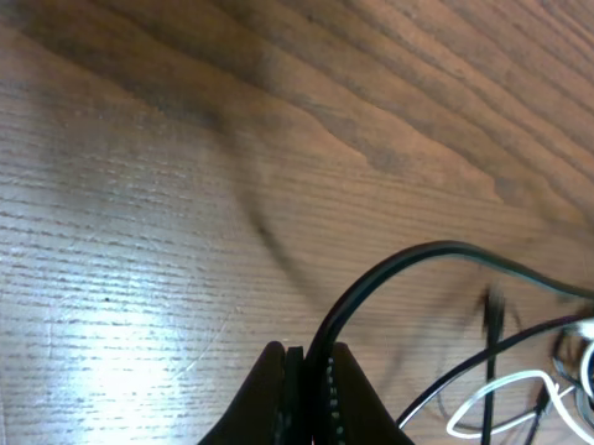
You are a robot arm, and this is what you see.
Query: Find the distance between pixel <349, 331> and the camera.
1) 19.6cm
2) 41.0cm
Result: 1) 19.6cm
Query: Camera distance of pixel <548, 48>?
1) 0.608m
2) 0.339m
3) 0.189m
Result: 3) 0.189m
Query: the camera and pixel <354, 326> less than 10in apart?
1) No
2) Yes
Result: 2) Yes
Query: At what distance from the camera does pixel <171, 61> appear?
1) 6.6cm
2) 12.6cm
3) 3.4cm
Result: 2) 12.6cm
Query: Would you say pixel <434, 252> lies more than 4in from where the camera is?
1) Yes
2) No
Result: 1) Yes
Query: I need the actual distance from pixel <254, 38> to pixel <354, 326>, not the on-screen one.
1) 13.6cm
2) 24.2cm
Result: 1) 13.6cm
